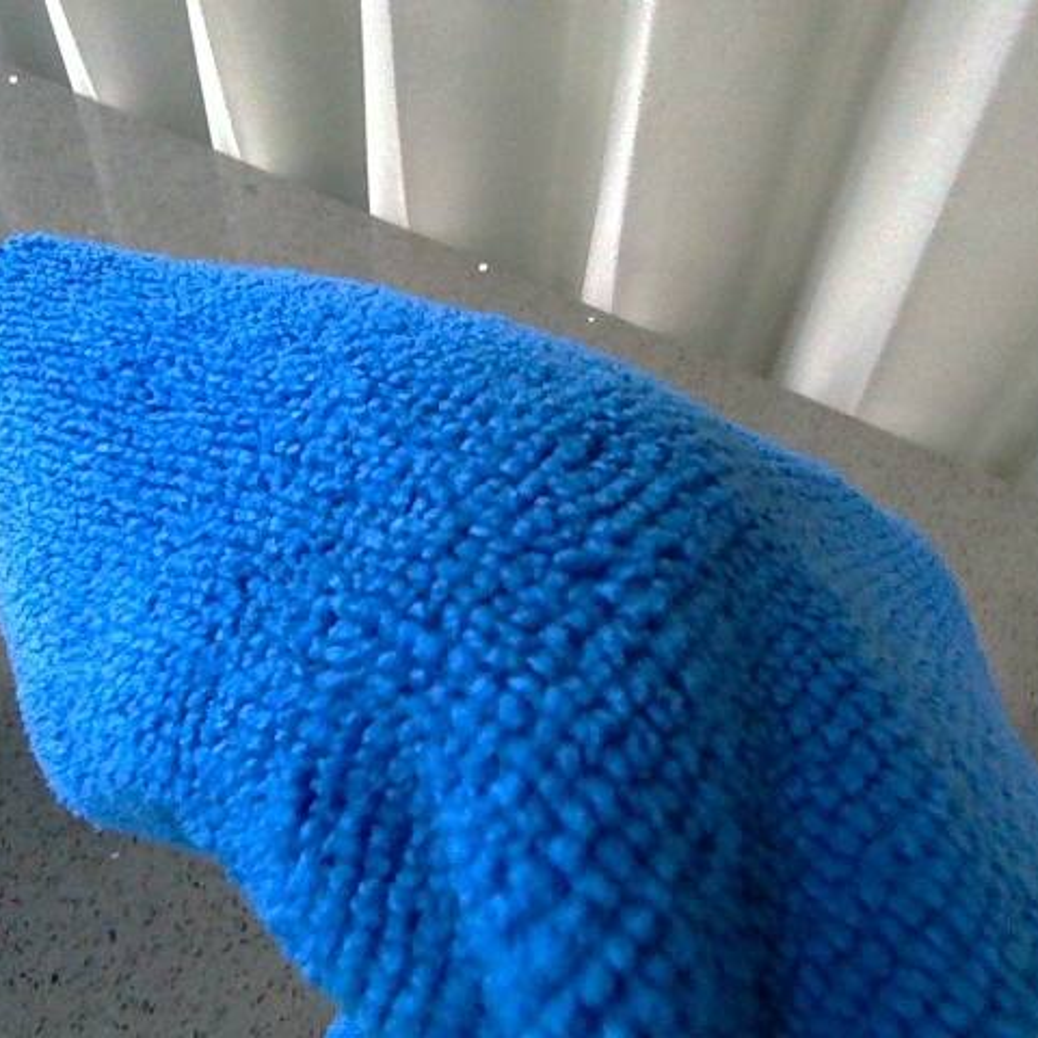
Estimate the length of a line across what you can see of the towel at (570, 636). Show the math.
Actual size ≈ 10.4 cm
Opposite edges: (3, 636), (976, 636)
Apparent size = 976 - 3 = 973 px
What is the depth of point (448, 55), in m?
0.49
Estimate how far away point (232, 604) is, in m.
0.07
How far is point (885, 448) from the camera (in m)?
0.47
